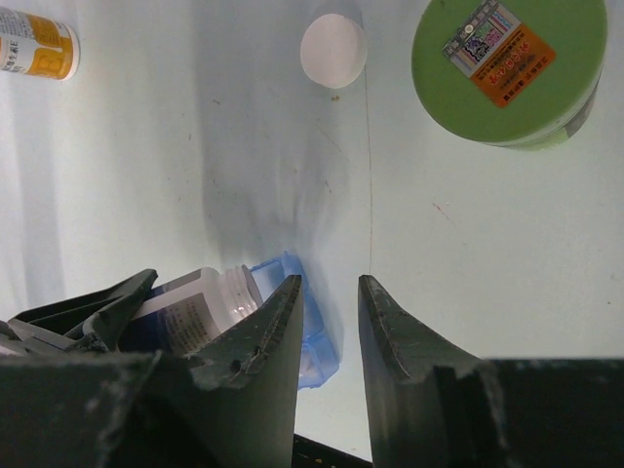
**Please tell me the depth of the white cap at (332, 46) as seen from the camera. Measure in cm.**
24.8 cm.

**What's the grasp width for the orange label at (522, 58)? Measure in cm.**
1.2 cm.

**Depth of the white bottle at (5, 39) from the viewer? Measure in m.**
0.324 m.

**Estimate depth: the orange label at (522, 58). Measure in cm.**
10.7 cm.

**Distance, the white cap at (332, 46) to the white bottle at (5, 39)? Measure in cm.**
27.0 cm.

